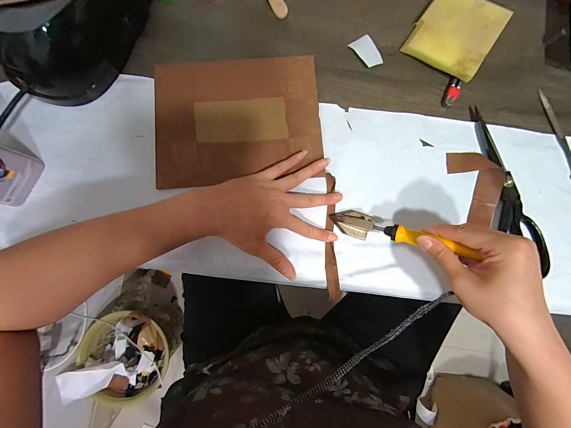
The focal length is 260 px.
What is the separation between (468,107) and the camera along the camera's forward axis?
0.38 meters

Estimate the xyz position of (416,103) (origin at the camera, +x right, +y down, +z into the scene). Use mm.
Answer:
(195, -165, 381)

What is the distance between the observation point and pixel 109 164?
0.35 m

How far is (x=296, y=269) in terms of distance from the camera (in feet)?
1.14

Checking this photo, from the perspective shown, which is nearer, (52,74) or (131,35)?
(52,74)

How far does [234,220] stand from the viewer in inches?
11.11

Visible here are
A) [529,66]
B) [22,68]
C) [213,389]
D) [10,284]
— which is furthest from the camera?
[529,66]

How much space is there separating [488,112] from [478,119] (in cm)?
3.0

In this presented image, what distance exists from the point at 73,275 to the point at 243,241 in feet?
0.52

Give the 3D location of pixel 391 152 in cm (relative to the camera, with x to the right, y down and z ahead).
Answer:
(15.2, -8.9, 36.7)

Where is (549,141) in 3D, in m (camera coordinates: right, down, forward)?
(0.385, -0.106, 0.374)

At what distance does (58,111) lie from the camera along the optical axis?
358 mm

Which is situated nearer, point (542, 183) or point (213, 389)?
point (213, 389)

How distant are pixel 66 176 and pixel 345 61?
17.10 inches

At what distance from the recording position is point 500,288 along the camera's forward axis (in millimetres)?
226

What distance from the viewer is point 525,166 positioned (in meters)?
0.37

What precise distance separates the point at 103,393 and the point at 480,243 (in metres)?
0.99

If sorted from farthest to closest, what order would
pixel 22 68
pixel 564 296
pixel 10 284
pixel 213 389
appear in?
pixel 564 296 > pixel 22 68 > pixel 213 389 > pixel 10 284

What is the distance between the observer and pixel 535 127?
0.38 m

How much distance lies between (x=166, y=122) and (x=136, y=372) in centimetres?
74.0

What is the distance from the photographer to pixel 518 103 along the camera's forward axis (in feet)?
1.27

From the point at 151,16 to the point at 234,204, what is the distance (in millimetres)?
338
